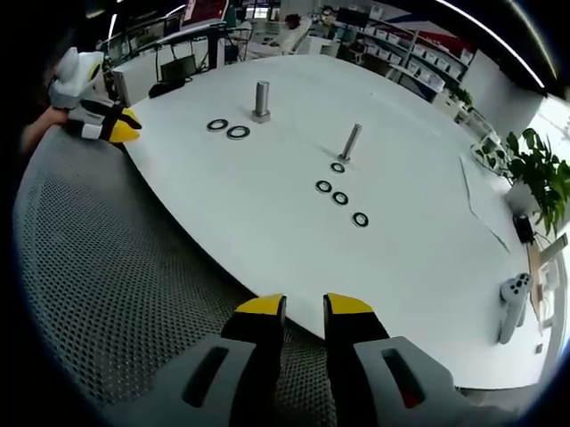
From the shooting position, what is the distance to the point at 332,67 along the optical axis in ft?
2.101

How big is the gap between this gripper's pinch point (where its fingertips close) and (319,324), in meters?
0.043

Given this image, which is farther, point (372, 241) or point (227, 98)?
point (227, 98)

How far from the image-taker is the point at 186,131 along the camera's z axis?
0.250 metres

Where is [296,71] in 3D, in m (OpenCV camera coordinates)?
(0.003, -0.468, 0.496)

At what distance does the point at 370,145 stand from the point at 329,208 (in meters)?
0.173

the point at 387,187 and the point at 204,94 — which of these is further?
the point at 204,94

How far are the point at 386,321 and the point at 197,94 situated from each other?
0.532m

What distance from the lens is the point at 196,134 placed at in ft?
0.810

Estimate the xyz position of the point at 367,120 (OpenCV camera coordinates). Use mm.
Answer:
(158, -202, 355)

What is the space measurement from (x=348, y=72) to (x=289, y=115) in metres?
0.598

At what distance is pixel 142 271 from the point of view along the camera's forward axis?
0.442 ft

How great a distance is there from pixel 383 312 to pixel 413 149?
34.4 cm

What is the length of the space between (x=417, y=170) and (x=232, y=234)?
324 mm

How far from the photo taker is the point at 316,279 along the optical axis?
0.534ft

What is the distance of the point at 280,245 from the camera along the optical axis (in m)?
0.176

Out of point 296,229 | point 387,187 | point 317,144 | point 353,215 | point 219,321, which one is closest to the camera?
point 219,321

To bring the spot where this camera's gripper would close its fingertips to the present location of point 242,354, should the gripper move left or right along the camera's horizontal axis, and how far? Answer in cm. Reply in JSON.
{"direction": "left", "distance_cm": 3.0}

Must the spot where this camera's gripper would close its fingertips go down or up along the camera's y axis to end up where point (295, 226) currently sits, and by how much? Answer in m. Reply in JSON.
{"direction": "up", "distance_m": 0.042}

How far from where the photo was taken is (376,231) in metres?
0.201

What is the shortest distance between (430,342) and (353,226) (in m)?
0.174

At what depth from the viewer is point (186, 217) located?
0.174 metres

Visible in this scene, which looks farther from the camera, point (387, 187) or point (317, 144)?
point (317, 144)

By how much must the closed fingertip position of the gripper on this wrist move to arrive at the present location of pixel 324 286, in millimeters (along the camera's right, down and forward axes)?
(15, 11, 33)

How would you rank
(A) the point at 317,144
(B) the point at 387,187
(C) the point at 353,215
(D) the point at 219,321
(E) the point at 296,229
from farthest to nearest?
1. (A) the point at 317,144
2. (B) the point at 387,187
3. (C) the point at 353,215
4. (E) the point at 296,229
5. (D) the point at 219,321

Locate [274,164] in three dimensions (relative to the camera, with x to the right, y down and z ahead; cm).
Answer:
(-2.6, -6.2, 23.2)

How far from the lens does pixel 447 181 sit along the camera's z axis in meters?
0.299
